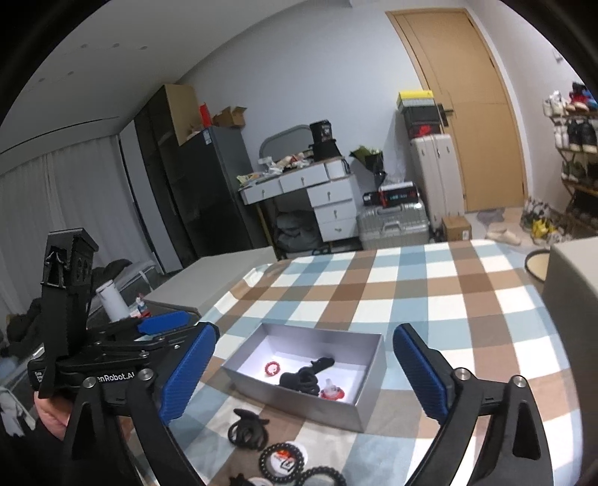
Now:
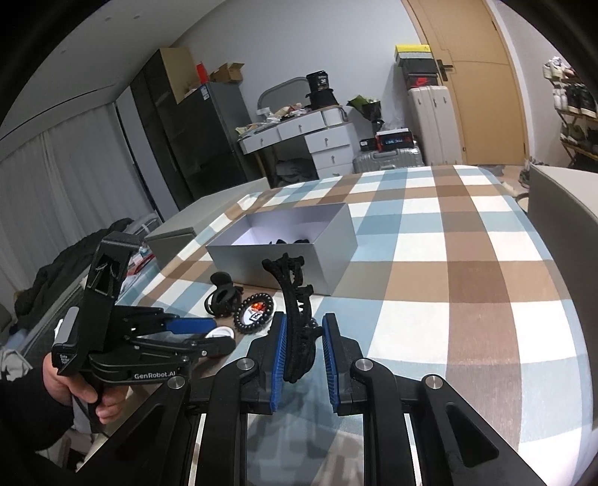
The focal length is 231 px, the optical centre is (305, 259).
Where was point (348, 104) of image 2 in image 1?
[351, 154]
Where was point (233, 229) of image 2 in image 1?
[249, 341]
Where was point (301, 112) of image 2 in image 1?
[304, 164]
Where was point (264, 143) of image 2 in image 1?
[266, 195]
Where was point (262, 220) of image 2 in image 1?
[281, 331]
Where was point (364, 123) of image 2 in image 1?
[366, 174]
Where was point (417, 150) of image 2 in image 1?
[421, 205]
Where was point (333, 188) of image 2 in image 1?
[347, 271]
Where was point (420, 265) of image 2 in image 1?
hidden
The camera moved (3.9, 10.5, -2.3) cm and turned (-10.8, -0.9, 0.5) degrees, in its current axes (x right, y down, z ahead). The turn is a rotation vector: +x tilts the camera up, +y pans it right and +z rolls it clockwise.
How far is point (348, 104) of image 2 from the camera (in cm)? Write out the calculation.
In image 1: (351, 154)
Lens distortion: too large to triangulate
Depth by eye: about 158.9 cm
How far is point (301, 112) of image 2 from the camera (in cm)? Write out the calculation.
In image 1: (304, 164)
Lens distortion: too large to triangulate
Depth by eye: about 158.4 cm
